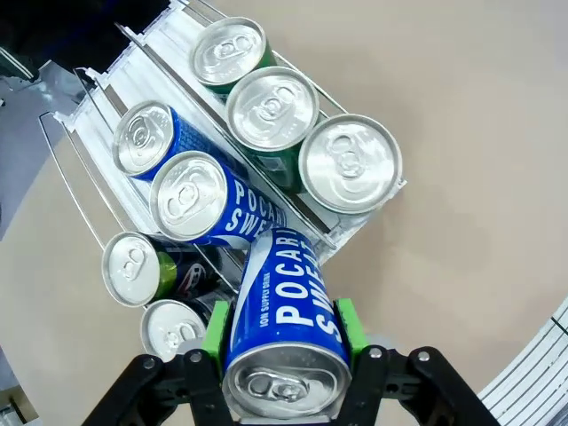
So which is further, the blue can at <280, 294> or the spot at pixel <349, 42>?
The spot at pixel <349, 42>

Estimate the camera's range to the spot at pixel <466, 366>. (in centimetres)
26 centimetres

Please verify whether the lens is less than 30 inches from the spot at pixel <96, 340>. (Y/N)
Y

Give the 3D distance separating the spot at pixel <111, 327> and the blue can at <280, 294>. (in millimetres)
317 millimetres

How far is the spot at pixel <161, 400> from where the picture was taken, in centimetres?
10 centimetres

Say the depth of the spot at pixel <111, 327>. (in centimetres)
34 centimetres

